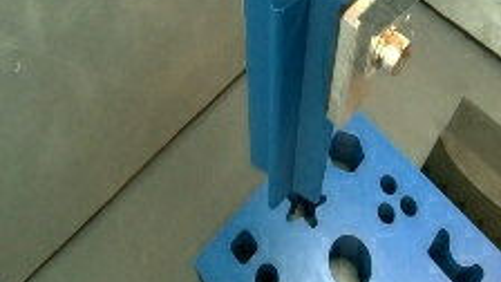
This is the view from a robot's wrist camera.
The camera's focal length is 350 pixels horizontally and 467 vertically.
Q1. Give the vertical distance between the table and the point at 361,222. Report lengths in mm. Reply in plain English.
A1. The point at 361,222 is 49 millimetres above the table.

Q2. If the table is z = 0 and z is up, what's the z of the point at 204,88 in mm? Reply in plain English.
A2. The point at 204,88 is 17 millimetres above the table.

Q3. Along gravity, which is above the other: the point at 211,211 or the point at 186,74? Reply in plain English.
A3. Of the point at 211,211 and the point at 186,74, the point at 186,74 is higher.

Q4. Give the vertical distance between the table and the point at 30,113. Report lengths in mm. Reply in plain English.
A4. Measured up from the table, the point at 30,113 is at 96 millimetres.

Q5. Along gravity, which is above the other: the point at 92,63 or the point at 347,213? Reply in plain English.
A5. Of the point at 92,63 and the point at 347,213, the point at 92,63 is higher.

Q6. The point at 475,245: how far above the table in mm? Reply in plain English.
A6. The point at 475,245 is 48 millimetres above the table.

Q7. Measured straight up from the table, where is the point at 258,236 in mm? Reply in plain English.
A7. Relative to the table, the height of the point at 258,236 is 49 millimetres.

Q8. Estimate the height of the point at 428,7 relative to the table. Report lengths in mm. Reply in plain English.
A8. Measured up from the table, the point at 428,7 is at 0 millimetres.

